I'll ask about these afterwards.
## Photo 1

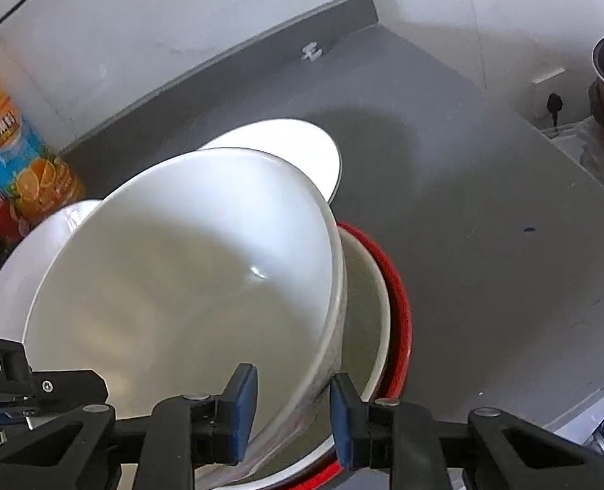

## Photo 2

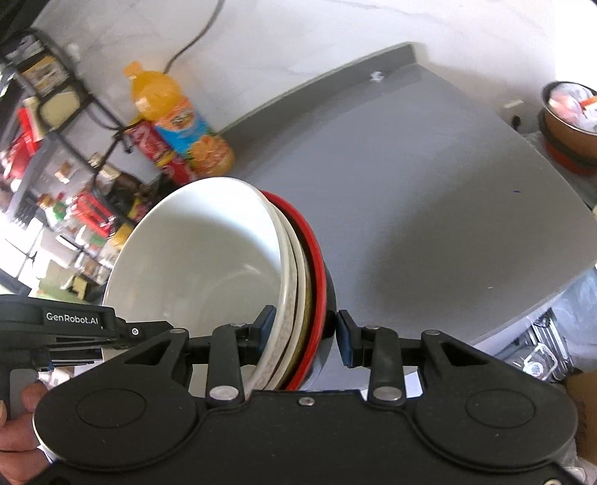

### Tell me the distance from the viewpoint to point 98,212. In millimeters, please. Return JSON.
{"result_mm": 393}

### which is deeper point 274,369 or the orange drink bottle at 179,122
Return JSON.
{"result": "orange drink bottle at 179,122"}

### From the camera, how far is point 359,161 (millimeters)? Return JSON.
{"result_mm": 373}

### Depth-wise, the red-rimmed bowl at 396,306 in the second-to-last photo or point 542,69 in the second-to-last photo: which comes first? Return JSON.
{"result": "red-rimmed bowl at 396,306 in the second-to-last photo"}

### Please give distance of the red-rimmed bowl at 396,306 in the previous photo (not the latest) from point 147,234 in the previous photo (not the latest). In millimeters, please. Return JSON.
{"result_mm": 120}

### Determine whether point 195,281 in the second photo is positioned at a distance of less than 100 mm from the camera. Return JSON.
{"result": false}

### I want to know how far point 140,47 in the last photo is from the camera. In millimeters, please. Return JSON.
{"result_mm": 347}

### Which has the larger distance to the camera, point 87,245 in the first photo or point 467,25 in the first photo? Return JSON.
{"result": "point 467,25 in the first photo"}

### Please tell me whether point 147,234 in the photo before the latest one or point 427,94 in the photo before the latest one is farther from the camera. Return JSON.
{"result": "point 427,94 in the photo before the latest one"}

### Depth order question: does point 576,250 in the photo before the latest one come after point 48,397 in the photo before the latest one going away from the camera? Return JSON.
{"result": true}

